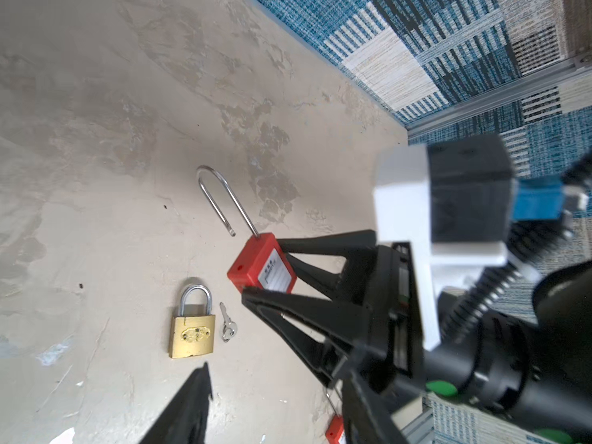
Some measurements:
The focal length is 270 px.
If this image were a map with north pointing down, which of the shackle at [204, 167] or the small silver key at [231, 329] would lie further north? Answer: The small silver key
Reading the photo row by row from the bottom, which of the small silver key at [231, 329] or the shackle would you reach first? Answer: The small silver key
